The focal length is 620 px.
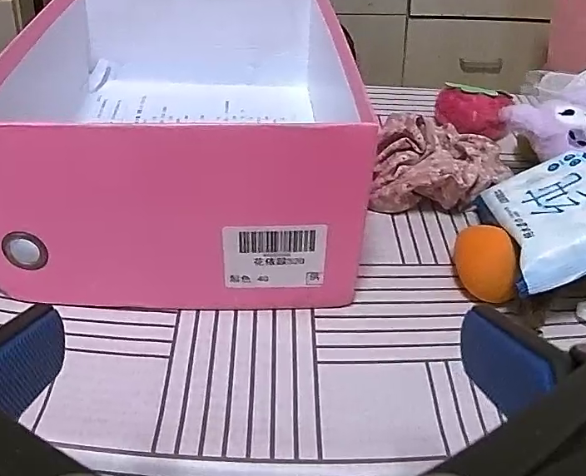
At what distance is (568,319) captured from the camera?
0.32 metres

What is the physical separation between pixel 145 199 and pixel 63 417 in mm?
108

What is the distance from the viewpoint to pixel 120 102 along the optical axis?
50.4cm

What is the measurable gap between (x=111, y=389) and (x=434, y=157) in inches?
9.55

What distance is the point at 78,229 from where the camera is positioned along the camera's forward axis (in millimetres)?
286

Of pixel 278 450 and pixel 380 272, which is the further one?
pixel 380 272

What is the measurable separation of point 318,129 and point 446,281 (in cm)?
13.5

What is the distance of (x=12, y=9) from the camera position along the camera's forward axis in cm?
123.2

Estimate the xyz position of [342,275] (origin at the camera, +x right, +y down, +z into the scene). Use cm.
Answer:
(2.5, 1.9, 31.4)

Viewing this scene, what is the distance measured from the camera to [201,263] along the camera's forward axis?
30.3cm

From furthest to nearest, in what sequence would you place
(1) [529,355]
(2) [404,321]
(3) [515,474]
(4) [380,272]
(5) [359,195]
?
(4) [380,272] → (2) [404,321] → (5) [359,195] → (1) [529,355] → (3) [515,474]

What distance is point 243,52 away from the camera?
518 mm

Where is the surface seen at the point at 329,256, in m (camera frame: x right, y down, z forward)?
(0.018, 0.009, 0.306)

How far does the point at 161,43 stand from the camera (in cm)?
50.8

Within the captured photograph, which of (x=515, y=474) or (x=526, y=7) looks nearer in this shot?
(x=515, y=474)

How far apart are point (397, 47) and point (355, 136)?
1.05 metres

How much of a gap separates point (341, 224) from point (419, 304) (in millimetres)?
74

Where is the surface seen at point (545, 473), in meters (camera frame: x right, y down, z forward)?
(0.029, 0.028, 0.065)

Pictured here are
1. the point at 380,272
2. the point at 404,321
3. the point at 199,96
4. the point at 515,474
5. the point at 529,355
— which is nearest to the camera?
the point at 515,474

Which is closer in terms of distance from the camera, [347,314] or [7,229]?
[7,229]

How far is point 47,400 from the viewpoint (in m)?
0.27

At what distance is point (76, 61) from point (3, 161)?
9.37 inches

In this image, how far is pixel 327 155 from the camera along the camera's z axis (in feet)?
0.89
